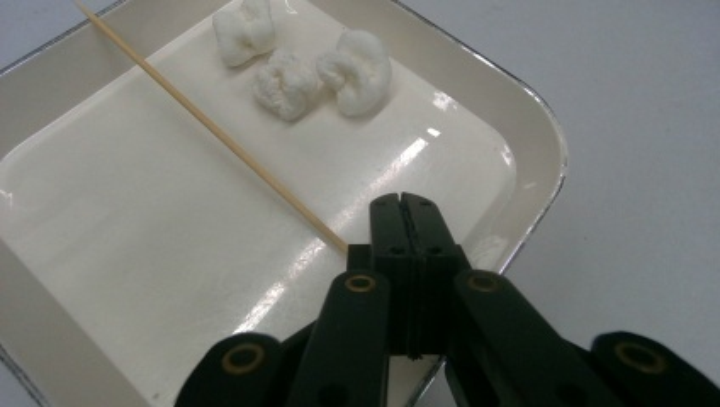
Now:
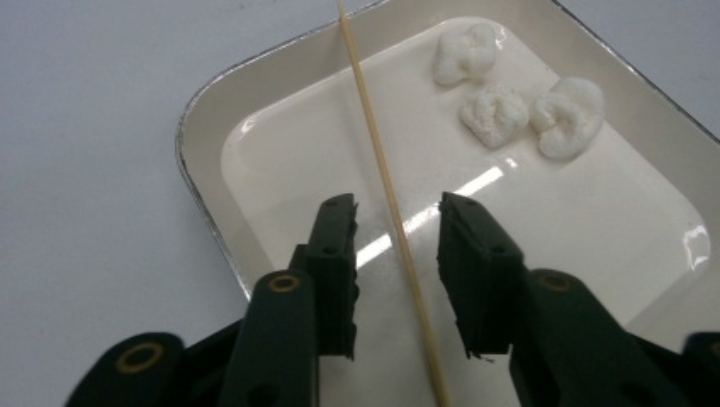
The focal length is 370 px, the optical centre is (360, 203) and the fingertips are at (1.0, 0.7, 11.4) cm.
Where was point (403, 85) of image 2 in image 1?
[193, 75]
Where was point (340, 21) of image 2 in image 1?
[91, 21]
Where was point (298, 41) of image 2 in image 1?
[43, 52]
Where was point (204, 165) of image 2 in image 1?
out of view
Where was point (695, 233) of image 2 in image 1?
[502, 155]
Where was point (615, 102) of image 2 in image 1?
[405, 45]
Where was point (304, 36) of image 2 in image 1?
[51, 45]
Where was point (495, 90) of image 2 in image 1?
[273, 61]
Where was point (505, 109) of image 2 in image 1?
[285, 78]
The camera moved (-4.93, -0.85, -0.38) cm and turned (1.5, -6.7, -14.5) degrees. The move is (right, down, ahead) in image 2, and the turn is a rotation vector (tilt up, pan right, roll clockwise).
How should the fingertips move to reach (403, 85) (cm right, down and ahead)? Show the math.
Same point in image 1: (193, 75)
Lens distortion: small
With the camera's turn undone = (193, 75) rotated by (-1.5, 6.7, 14.5) degrees = (277, 60)
Shift in x = 277 - 403 = -126 px
Pixels from centre = 277 - 360 = -83 px
Depth = (focal length · move right - pixels from centre · move ahead) / shift = (370 · (-4.93) - (-83) · (-0.38)) / (-126) = (-1824.1 - 31.54) / (-126) = -1855.64 / (-126) = 14.7 cm
Right of the camera = (x - centre x) · depth / focal length = (403 - 360) · 14.7 / 370 = 1.7 cm
Down from the camera = (y - centre y) · depth / focal length = (85 - 203) · 14.7 / 370 = -4.7 cm
From the fingertips = (right, down, depth) - fingertips = (1.7, -4.7, 14.7) - (1.0, 0.7, 11.4) = (0.7, -5.4, 3.3) cm
Between the fingers? no
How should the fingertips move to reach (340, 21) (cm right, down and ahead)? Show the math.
Same point in image 1: (91, 21)
Lens distortion: small
With the camera's turn undone = (91, 21) rotated by (-1.5, 6.7, 14.5) degrees = (202, -7)
Shift in x = 202 - 340 = -138 px
Pixels from centre = 202 - 360 = -158 px
Depth = (focal length · move right - pixels from centre · move ahead) / shift = (370 · (-4.93) - (-158) · (-0.38)) / (-138) = (-1824.1 - 60.04) / (-138) = -1884.14 / (-138) = 13.7 cm
Right of the camera = (x - centre x) · depth / focal length = (340 - 360) · 13.7 / 370 = -0.7 cm
Down from the camera = (y - centre y) · depth / focal length = (21 - 203) · 13.7 / 370 = -6.7 cm
From the fingertips = (right, down, depth) - fingertips = (-0.7, -6.7, 13.7) - (1.0, 0.7, 11.4) = (-1.7, -7.4, 2.3) cm
Between the fingers? no
